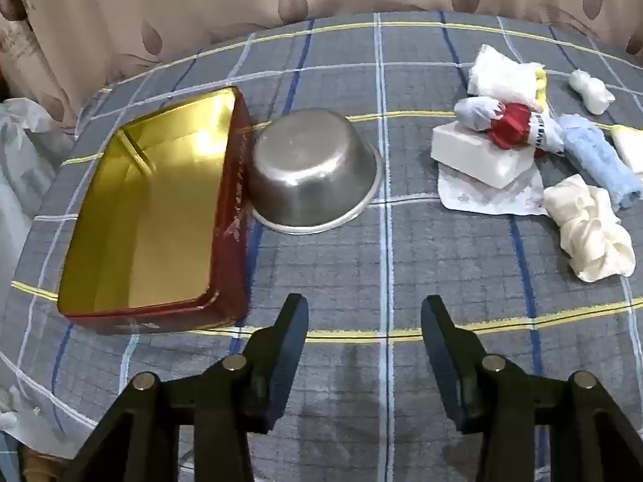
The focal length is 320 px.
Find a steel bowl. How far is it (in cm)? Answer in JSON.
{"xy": [315, 176], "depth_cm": 23.4}
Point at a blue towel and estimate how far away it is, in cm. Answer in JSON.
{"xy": [584, 140], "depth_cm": 24.8}
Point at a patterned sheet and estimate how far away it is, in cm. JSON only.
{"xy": [364, 448], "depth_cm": 15.5}
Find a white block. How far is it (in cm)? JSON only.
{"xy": [464, 150], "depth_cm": 23.2}
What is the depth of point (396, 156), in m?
0.286
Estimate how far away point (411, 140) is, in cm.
29.4
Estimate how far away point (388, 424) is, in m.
0.164
